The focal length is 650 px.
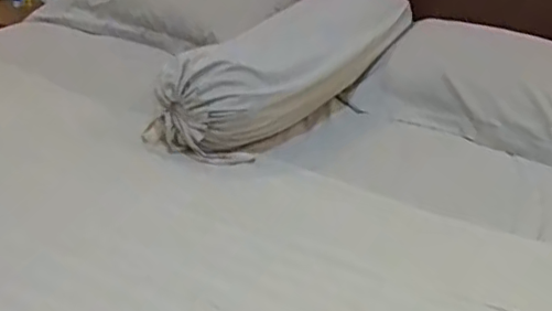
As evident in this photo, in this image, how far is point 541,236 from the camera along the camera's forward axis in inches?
44.11

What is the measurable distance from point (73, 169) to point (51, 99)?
0.619 ft

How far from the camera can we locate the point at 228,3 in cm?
173.8

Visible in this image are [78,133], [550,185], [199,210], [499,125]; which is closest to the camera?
[199,210]

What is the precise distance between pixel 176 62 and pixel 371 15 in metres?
0.560

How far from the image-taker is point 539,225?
1146 millimetres

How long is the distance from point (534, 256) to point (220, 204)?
0.528 meters

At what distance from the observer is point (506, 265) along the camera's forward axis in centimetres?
105.6

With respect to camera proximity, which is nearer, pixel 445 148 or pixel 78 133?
pixel 445 148

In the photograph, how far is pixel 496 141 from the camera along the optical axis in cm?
141.1

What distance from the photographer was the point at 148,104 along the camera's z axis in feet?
5.628

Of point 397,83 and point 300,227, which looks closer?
point 300,227

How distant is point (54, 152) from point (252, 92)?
626 millimetres

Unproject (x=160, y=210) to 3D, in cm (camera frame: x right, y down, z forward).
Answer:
(-18.1, 8.5, 102.0)

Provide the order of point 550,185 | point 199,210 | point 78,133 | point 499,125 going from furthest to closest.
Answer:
point 78,133
point 499,125
point 550,185
point 199,210

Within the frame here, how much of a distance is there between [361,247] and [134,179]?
0.396 meters

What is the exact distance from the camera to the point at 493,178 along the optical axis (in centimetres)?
127.5

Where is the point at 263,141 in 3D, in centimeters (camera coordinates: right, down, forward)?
(-2.4, -2.7, 127.8)

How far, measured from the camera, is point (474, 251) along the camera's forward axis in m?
1.083

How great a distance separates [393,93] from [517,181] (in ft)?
1.132

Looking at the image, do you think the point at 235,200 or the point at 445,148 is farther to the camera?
the point at 445,148

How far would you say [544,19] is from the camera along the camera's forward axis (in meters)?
2.268

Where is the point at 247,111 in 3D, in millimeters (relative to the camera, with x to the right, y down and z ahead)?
(-53, -80, 1202)
